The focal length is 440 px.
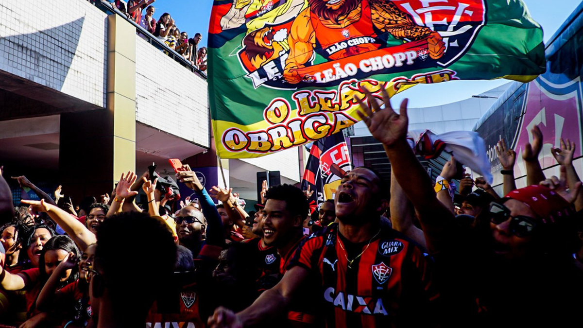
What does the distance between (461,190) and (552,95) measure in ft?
5.41

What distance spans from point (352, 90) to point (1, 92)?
410 inches

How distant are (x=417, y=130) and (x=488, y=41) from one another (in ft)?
10.6

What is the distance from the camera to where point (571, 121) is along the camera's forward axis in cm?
471

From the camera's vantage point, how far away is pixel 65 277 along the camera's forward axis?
143 inches

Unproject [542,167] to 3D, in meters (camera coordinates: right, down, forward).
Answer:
(3.19, 0.05, 5.53)

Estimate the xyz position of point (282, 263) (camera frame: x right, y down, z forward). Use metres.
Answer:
(-0.07, 0.78, 3.41)

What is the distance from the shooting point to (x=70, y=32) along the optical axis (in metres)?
10.3

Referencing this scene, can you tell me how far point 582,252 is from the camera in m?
2.87

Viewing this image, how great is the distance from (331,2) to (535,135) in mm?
3400

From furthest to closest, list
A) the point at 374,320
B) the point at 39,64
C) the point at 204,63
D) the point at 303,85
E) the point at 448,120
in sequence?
the point at 448,120, the point at 204,63, the point at 39,64, the point at 303,85, the point at 374,320

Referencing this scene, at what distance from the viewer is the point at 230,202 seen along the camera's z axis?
5.51m

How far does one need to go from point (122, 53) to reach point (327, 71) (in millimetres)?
7846

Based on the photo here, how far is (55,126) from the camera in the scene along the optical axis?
12133mm

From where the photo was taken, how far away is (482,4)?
553 centimetres

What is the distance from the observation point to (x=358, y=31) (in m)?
5.85

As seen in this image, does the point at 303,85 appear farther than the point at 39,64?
No

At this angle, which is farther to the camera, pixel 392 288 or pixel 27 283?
pixel 27 283

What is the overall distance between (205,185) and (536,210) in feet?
48.7

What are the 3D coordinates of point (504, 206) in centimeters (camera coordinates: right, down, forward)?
(102, 20, 209)

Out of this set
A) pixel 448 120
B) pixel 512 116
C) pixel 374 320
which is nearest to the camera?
pixel 374 320

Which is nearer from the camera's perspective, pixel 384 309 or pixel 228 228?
pixel 384 309

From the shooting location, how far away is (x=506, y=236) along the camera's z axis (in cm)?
201
